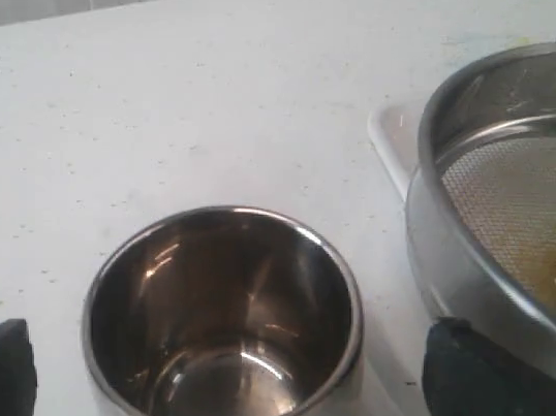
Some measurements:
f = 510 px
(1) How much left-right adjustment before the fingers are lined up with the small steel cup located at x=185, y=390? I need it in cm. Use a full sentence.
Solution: The lateral offset of the small steel cup located at x=185, y=390 from the gripper fingertips is 1.6 cm left.
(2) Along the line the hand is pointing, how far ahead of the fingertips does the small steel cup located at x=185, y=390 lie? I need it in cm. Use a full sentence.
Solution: Measured along the approach axis, the fingertips are short of the small steel cup located at x=185, y=390 by 5.2 cm.
